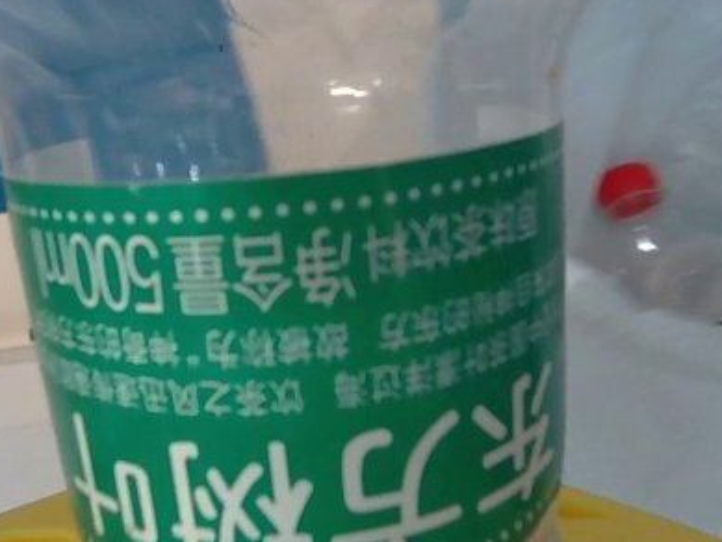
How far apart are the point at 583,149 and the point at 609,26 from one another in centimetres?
5.9

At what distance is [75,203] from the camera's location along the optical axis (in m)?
0.05

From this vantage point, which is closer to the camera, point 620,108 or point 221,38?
point 221,38

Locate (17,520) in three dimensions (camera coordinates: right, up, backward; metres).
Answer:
(-0.036, -0.026, -0.075)

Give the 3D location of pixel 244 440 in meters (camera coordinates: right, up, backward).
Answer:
(-0.008, -0.012, -0.050)

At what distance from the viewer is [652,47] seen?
34.4 centimetres

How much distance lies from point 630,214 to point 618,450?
0.22 metres

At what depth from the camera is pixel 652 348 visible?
0.565 ft

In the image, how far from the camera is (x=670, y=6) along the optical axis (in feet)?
1.09

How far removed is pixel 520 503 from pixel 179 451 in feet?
0.09

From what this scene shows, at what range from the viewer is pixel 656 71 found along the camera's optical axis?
35.1 centimetres

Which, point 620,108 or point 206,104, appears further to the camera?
point 620,108

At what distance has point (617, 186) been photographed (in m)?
0.38

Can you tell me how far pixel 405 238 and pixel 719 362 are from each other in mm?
140

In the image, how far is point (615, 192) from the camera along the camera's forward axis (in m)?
0.38

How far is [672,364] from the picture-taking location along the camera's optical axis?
170 mm

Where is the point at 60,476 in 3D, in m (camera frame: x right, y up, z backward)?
(-0.209, -0.143, -0.502)

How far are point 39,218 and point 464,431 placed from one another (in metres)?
0.04

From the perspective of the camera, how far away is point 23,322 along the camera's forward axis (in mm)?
588
